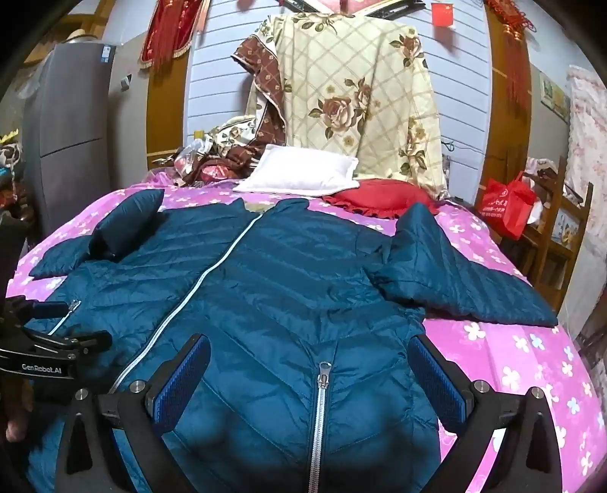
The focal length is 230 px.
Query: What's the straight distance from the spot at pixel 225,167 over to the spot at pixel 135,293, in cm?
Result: 82.2cm
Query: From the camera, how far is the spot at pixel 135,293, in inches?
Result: 9.3in
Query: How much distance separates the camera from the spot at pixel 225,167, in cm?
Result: 89.9cm
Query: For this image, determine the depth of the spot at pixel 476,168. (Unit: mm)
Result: 955mm
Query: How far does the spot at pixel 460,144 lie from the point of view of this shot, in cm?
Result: 90.8cm
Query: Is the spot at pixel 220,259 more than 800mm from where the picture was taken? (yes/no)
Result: no
